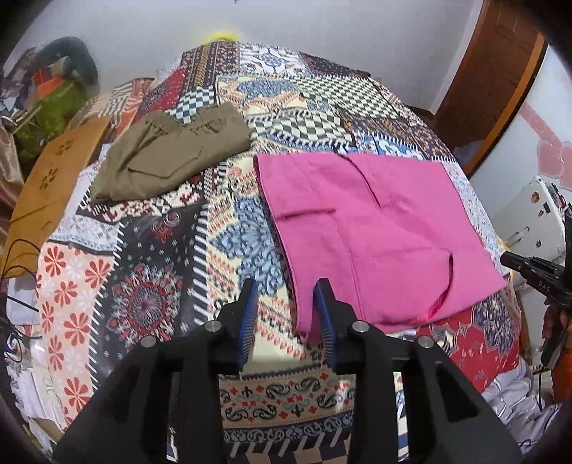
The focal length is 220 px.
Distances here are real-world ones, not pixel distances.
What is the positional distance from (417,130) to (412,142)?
3.08 inches

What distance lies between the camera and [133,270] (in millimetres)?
186

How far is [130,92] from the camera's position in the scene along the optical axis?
0.58 m

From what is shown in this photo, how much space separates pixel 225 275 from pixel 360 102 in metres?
0.52

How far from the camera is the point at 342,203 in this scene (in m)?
0.19

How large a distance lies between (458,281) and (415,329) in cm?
6.4

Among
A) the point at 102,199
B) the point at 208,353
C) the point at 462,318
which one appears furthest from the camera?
the point at 102,199

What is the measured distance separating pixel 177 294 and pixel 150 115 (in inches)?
12.97

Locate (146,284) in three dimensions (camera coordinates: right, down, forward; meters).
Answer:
(-0.138, 0.053, 0.178)

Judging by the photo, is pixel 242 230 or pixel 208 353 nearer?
pixel 208 353

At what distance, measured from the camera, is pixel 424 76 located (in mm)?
1388

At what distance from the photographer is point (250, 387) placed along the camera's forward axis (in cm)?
11.0

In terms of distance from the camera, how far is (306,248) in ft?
0.50

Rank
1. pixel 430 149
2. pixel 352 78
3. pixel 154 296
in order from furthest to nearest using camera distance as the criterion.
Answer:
pixel 352 78 > pixel 430 149 > pixel 154 296

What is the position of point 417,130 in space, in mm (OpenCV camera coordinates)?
(312, -237, 419)

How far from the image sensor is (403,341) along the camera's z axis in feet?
0.23

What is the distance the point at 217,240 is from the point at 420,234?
18.2 cm

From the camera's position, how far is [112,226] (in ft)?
0.72

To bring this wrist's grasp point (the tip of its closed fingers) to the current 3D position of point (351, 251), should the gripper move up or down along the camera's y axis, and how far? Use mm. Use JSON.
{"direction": "up", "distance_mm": 19}

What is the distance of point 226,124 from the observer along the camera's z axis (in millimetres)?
313

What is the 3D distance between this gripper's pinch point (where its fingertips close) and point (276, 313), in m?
0.03

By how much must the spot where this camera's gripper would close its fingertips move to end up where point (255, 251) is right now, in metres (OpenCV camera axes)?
(-0.026, -0.018, 0.045)

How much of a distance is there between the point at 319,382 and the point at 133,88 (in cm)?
104.1

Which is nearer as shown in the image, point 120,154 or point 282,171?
point 282,171

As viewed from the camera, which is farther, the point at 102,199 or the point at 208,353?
the point at 102,199

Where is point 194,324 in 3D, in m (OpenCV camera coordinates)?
(-0.066, 0.067, 0.135)

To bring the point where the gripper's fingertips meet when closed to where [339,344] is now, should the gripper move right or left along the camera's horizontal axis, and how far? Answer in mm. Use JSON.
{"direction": "right", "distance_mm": 19}
